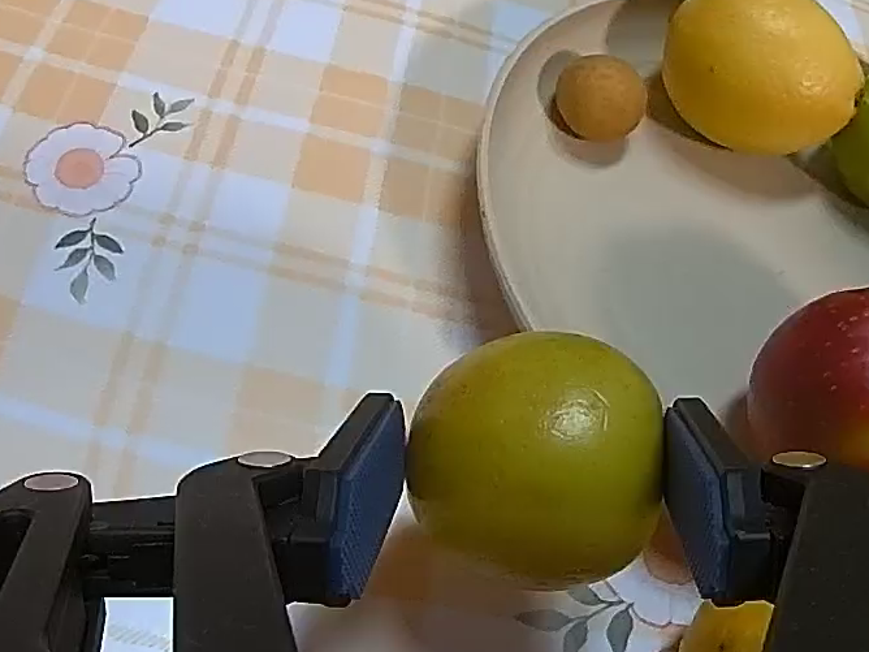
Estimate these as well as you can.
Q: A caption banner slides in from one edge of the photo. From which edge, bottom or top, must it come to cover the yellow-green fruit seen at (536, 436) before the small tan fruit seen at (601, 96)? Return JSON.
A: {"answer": "bottom"}
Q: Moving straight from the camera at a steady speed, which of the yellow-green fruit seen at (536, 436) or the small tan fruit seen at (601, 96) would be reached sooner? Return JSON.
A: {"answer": "the yellow-green fruit"}
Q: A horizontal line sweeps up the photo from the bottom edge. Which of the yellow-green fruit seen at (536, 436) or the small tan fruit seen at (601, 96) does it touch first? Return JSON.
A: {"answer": "the yellow-green fruit"}
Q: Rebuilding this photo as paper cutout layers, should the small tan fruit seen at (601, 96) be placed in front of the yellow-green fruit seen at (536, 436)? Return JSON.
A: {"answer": "no"}
